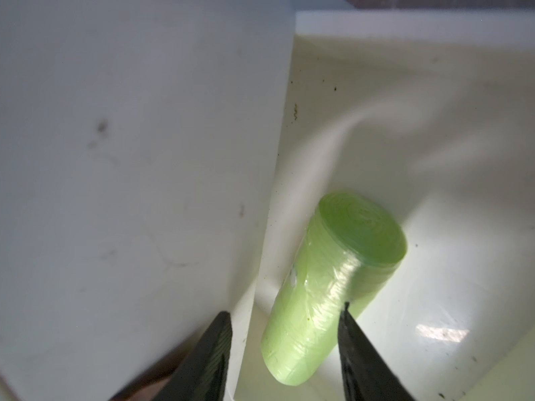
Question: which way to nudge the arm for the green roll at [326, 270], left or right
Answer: Going by the photo, right.

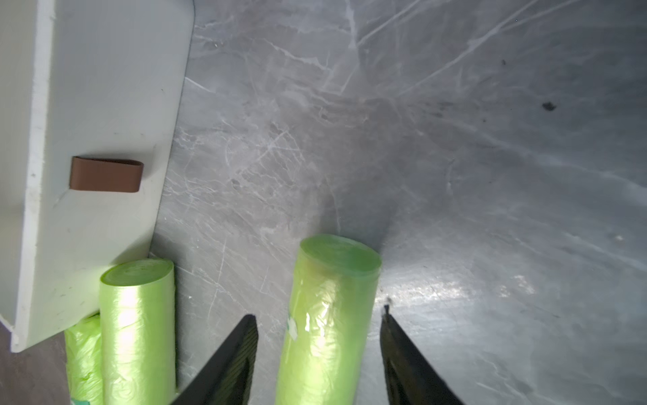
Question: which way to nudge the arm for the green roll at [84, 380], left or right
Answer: Going by the photo, left.

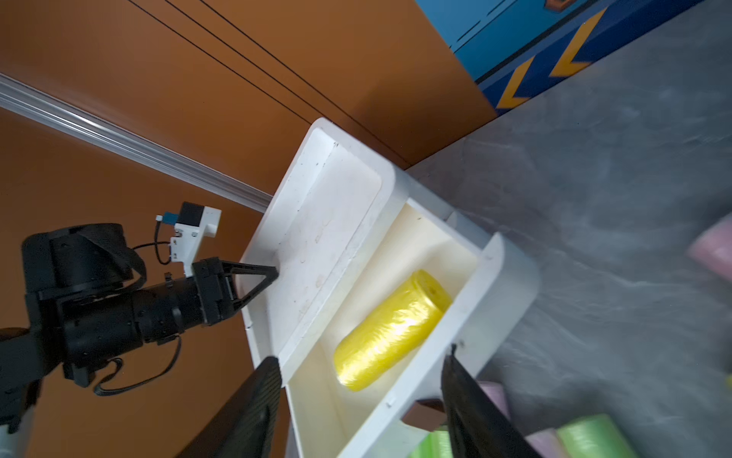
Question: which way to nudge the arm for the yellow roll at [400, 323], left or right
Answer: Going by the photo, right.

